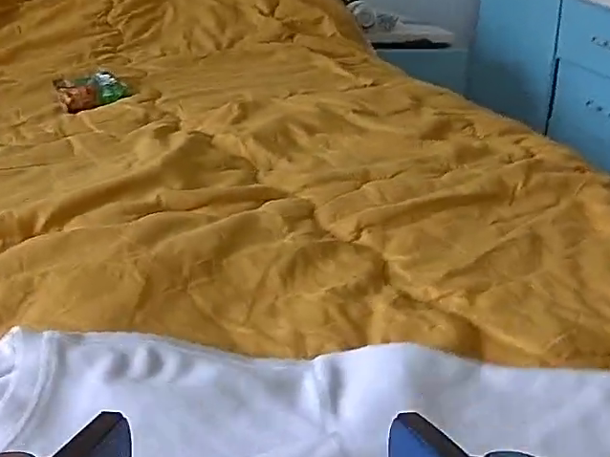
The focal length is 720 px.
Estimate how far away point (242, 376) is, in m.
0.39
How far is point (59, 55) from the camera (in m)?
1.18
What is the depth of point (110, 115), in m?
0.91
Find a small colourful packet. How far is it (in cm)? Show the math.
Location: (92, 91)
Edges: (59, 97), (120, 81)
Size in pixels = √((120 - 59)² + (97 - 81)²) = 63 px
Real size ≈ 9.0 cm
Distance = focal length × real size / size in pixels = 720 × 9.0 / 63 = 102.9 cm
